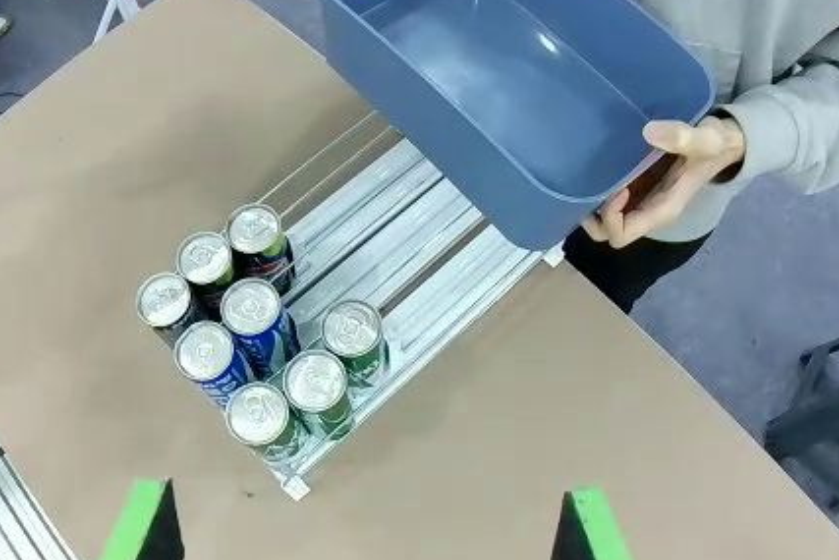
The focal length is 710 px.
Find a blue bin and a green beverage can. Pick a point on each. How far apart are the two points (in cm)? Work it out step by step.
Blue bin: at (500, 52), depth ≈ 57.5 cm
Green beverage can: at (354, 340), depth ≈ 57.8 cm
Offset across the image ≈ 27.7 cm
Depth offset = 57.8 - 57.5 = 0.3 cm
Straight-line distance = √(offset across the image² + depth offset²) = √(27.7² + 0.3²) = 27.7 cm
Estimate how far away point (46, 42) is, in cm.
206.5
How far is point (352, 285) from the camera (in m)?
0.741
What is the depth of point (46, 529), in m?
0.798
